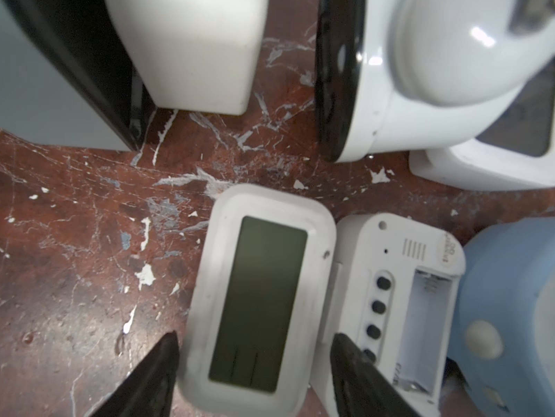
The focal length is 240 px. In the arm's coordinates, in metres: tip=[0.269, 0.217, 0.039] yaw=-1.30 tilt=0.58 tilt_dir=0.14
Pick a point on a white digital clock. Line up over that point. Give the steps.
White digital clock: pixel (259, 295)
Where the gripper would land: (254, 342)
Gap right in the image ≈ 0.002 m
Gap up in the image ≈ 0.018 m
Image right, in the arm's axes = (cos(yaw), sin(yaw)) = (cos(-1.30), sin(-1.30)) = (0.267, -0.964)
Image up, in the arm's axes = (-sin(yaw), cos(yaw)) = (0.964, 0.267)
Move = gap right × image right + gap up × image up = 0.002 × (0.267, -0.964) + 0.018 × (0.964, 0.267) = (0.018, 0.003) m
Target = tip + move = (0.269, 0.217) + (0.018, 0.003) = (0.287, 0.220) m
Distance to move = √(0.018² + 0.003²) = 0.018 m
Lined up before the move (within 0.02 m)? 0.018 < 0.02, so yes
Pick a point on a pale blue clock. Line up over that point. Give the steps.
Pale blue clock: pixel (522, 306)
Where the gripper would land: (254, 342)
Gap right in the image ≈ 0.105 m
Gap up in the image ≈ 0.015 m
Image right, in the arm's axes = (cos(yaw), sin(yaw)) = (cos(-1.30), sin(-1.30)) = (0.267, -0.964)
Image up, in the arm's axes = (-sin(yaw), cos(yaw)) = (0.964, 0.267)
Move = gap right × image right + gap up × image up = 0.105 × (0.267, -0.964) + 0.015 × (0.964, 0.267) = (0.042, -0.097) m
Target = tip + move = (0.269, 0.217) + (0.042, -0.097) = (0.311, 0.120) m
Distance to move = √(0.042² + (-0.097)²) = 0.106 m
Lined up before the move (within 0.02 m)? 0.106 ≥ 0.02, so no
